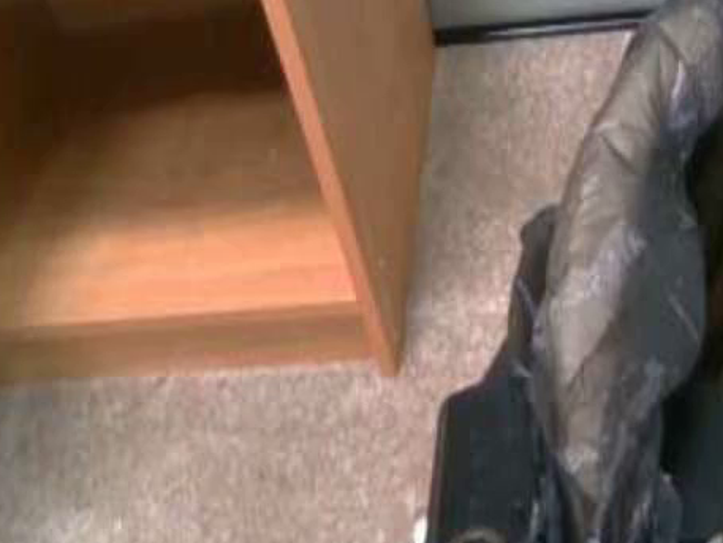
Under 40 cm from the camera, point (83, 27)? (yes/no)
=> No
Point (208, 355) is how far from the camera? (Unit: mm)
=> About 666 mm
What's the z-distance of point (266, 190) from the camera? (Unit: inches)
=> About 26.6 in
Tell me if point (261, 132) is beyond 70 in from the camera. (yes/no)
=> No
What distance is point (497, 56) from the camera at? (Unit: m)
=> About 0.797 m
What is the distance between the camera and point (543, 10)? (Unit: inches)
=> About 30.6 in
